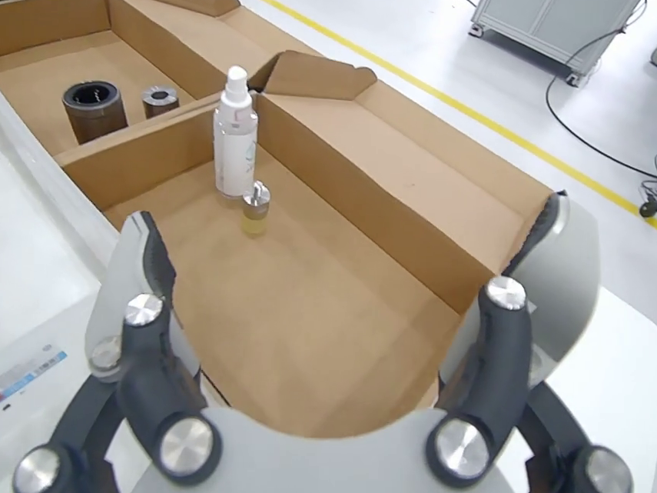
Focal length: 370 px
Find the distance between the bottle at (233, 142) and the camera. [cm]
34.1
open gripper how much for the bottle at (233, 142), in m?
0.040
